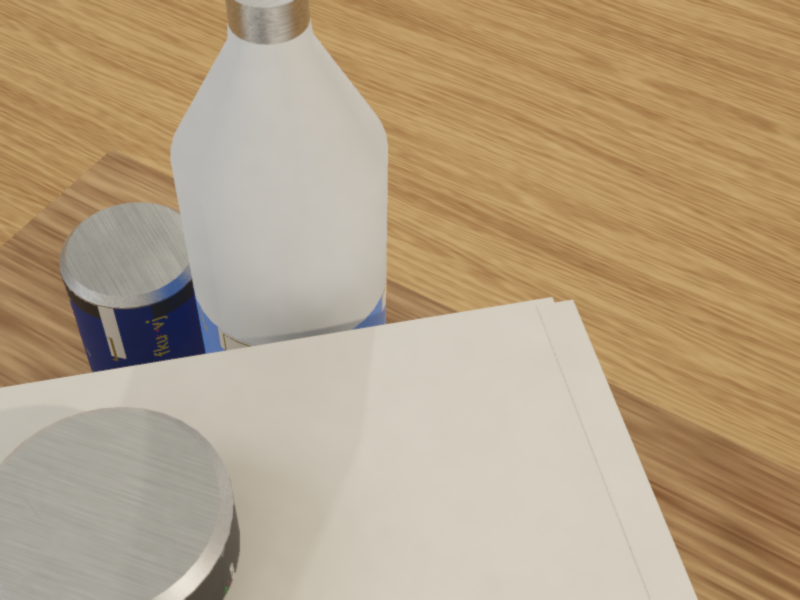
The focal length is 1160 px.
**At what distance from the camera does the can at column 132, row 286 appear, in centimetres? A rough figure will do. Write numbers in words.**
fifty-eight centimetres

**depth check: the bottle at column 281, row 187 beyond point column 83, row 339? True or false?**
false

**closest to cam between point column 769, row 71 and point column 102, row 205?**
point column 102, row 205

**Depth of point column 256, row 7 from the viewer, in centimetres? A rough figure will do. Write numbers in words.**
forty centimetres

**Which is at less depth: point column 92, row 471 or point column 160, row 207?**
point column 92, row 471

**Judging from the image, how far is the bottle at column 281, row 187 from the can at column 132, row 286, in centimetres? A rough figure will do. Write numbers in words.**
seventeen centimetres

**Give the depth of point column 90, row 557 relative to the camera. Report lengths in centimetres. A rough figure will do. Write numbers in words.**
thirty-seven centimetres

